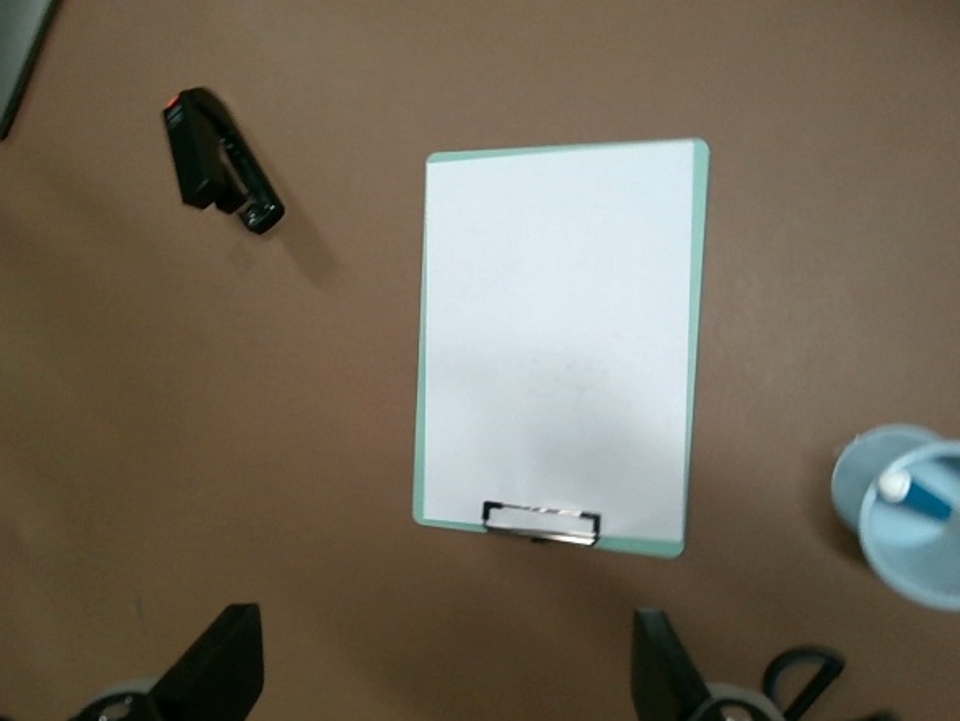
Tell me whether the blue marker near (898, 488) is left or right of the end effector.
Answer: The blue marker near (898, 488)? right.
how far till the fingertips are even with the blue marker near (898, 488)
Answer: Around 16.2 cm to go.
